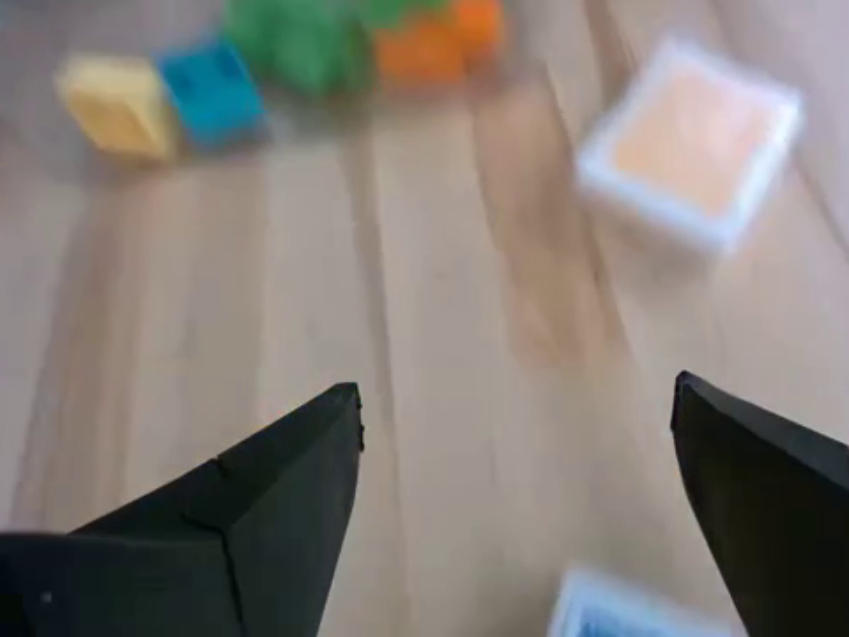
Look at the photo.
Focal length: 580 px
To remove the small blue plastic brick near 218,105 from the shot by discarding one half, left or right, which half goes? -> Left.
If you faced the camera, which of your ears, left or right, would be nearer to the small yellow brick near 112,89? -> Right.
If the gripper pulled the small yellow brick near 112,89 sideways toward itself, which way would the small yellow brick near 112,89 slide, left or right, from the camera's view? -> Right.
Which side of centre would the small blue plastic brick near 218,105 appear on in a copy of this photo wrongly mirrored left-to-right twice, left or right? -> Left.
